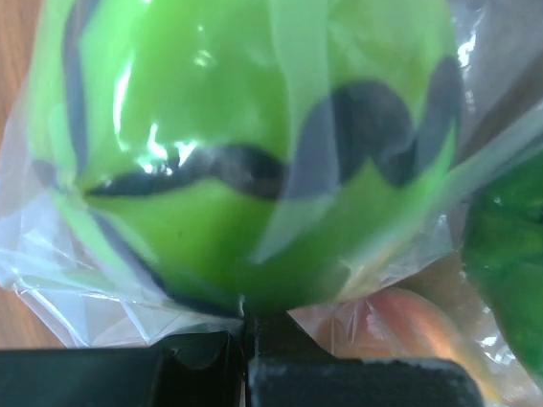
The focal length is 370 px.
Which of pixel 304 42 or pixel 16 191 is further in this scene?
pixel 16 191

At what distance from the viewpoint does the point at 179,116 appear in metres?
0.090

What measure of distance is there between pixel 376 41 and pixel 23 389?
0.093m

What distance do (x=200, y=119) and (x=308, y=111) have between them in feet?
0.085

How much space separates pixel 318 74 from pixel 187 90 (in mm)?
31

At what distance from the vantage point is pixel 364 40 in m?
0.089

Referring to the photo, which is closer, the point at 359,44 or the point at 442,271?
the point at 359,44

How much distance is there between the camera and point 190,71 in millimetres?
87

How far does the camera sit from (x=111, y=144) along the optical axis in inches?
3.73

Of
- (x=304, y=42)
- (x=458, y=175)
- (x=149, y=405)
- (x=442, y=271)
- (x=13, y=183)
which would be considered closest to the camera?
(x=149, y=405)

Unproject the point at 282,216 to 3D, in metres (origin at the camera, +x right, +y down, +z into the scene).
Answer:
(0.003, 0.004, 0.097)

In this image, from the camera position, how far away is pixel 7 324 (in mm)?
253

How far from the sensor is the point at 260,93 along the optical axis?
8.8cm

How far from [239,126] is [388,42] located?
0.135ft

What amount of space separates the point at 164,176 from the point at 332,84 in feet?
0.153

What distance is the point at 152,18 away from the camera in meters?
0.084

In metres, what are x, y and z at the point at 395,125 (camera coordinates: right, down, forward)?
(0.032, -0.020, 0.096)

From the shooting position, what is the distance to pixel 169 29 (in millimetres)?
84

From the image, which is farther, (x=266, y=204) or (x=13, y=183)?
(x=13, y=183)

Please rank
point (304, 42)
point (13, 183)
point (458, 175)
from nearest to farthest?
point (304, 42) < point (458, 175) < point (13, 183)

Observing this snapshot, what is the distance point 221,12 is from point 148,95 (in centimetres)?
2.5

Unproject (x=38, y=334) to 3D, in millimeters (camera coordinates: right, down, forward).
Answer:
(-158, 89, 249)

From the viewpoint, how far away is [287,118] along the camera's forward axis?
9.0 centimetres
